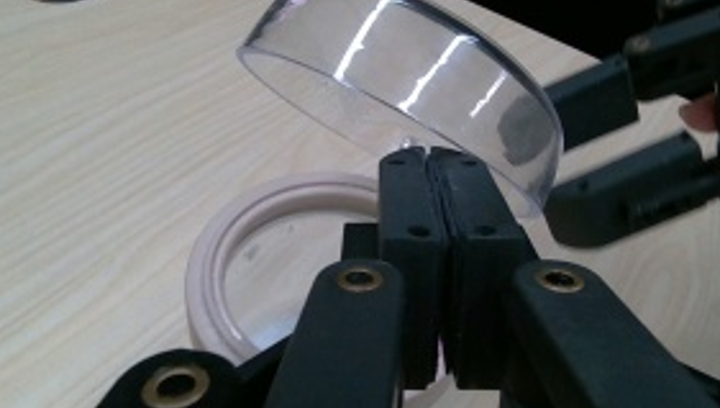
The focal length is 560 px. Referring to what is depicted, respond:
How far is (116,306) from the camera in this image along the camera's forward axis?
243mm

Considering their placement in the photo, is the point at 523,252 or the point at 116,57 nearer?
the point at 523,252

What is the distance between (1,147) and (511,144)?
289mm

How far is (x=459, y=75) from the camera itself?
0.11 meters

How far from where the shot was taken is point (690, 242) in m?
0.31

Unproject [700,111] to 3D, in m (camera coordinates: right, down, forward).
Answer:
(0.117, -0.032, 0.184)

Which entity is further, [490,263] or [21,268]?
[21,268]

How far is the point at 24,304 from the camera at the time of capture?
0.784 feet

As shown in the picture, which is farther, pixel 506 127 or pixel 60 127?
pixel 60 127

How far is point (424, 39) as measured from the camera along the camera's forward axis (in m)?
0.11

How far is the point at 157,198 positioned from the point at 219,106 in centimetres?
8.5

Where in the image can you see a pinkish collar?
(221, 263)

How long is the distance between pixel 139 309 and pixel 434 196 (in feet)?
0.61

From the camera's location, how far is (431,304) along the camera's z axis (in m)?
0.09

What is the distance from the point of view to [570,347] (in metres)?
0.06

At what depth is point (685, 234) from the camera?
0.32m

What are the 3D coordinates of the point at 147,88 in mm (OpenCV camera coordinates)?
(-133, -72, 353)

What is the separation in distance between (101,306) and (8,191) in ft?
0.29
